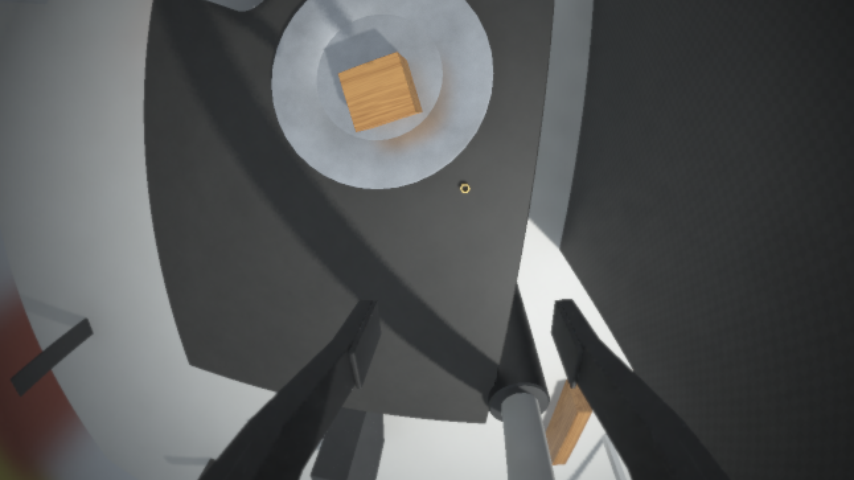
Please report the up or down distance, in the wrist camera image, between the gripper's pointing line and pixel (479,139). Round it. 5 cm up
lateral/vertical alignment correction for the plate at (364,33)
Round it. 11 cm left, 17 cm up
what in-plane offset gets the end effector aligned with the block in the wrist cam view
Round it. 8 cm left, 10 cm up
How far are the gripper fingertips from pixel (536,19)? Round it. roughly 33 cm
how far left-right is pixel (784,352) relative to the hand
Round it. 39 cm right
